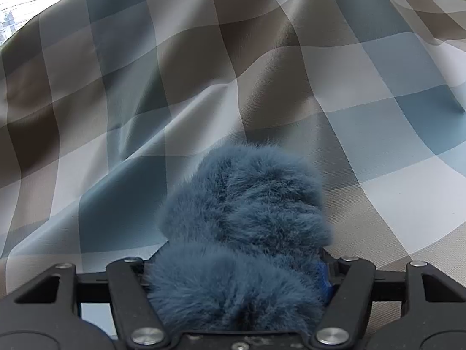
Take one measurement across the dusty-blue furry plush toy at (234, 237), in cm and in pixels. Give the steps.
Actual span ≈ 7.2 cm
Opposite edges: (166, 237), (330, 239)
Span in pixels = √((330 - 166)² + (239 - 237)²) = 164 px
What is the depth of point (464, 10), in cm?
30.1
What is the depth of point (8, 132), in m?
0.267
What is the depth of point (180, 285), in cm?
10.3
